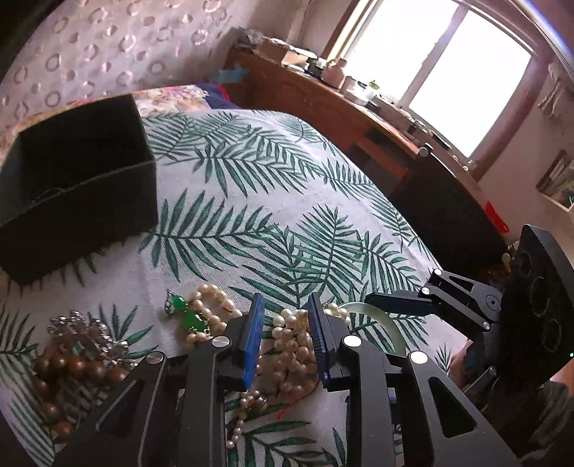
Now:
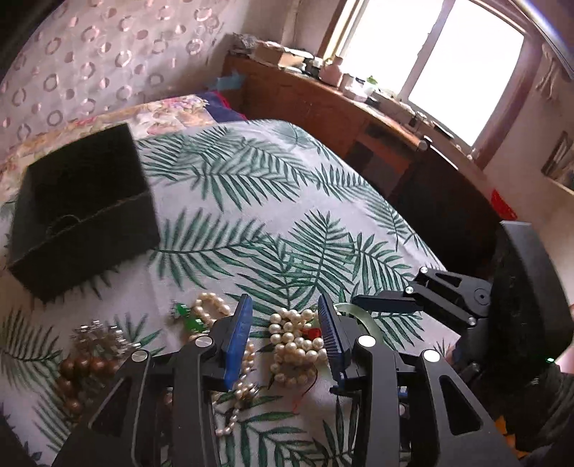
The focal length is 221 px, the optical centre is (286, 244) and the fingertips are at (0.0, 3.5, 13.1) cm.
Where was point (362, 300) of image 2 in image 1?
[378, 299]
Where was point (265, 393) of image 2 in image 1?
[273, 401]
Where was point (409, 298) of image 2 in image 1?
[426, 299]
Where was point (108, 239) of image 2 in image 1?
[100, 214]
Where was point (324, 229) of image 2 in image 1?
[333, 224]
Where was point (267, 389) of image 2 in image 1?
[275, 396]
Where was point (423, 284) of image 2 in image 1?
[437, 286]
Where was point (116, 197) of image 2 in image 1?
[114, 166]
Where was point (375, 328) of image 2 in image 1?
[394, 330]
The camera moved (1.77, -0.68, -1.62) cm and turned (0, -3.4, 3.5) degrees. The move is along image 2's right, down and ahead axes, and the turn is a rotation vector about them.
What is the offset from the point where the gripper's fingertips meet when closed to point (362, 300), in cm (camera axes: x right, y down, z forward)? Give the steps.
Same point in image 1: (378, 299)
Lens distortion: too large to triangulate
Estimated depth ≈ 16.7 cm
Right of the camera ≈ 6.1 cm
Down from the camera ≈ 4.6 cm
From the fingertips = (right, down, depth) - fingertips = (6.1, 4.6, 16.7) - (0.0, 3.5, 13.1) = (6.1, 1.1, 3.6) cm
Would closing now pinch that exact spot? no
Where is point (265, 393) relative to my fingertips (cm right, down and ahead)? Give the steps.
Same point in image 1: (273, 401)
Lens distortion: too large to triangulate
Estimated depth ≈ 12.1 cm
Right of the camera ≈ -1.4 cm
Down from the camera ≈ 9.8 cm
From the fingertips = (right, down, depth) - fingertips = (-1.4, 9.8, 12.1) - (0.0, 3.5, 13.1) = (-1.4, 6.3, -1.0) cm
Would closing now pinch that exact spot? no
